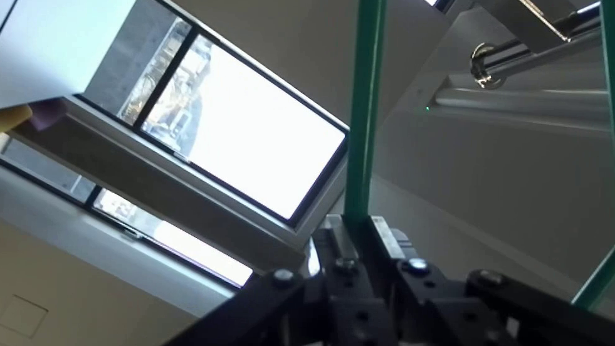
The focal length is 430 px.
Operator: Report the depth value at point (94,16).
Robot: 2.21 m
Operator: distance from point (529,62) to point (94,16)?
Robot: 2.39 m
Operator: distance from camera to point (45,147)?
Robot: 2.85 m
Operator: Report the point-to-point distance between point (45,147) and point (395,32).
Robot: 2.68 m
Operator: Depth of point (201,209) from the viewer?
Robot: 3.22 m
